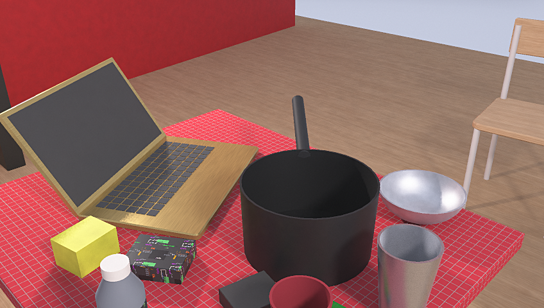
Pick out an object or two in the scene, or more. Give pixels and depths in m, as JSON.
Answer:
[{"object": "pot", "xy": [308, 196], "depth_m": 0.850}, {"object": "box", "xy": [161, 258], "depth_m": 0.713}, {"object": "laptop", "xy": [124, 156], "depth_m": 0.977}, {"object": "block", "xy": [85, 246], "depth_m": 0.707}]

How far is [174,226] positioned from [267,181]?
0.536 ft

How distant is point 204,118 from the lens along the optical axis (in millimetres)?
1226

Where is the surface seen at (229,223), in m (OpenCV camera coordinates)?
(-0.070, 0.114, 0.832)

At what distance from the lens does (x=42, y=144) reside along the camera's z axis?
0.830 m

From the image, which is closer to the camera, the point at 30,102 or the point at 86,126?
the point at 30,102

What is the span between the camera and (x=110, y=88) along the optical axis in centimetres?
101.9

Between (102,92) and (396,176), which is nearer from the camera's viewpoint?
(396,176)

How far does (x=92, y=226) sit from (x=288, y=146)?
1.532ft

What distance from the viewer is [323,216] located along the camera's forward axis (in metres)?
0.842

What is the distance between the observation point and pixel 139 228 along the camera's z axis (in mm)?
811

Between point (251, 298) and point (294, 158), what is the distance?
10.11 inches

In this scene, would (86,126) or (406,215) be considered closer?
(406,215)

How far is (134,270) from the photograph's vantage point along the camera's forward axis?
70.5 cm

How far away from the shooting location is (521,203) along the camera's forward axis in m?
2.514

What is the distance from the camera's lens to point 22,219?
2.781ft

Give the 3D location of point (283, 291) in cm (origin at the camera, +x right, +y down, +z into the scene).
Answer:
(1.3, 16.0, 59.1)

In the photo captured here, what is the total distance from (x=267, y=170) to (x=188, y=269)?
195 millimetres
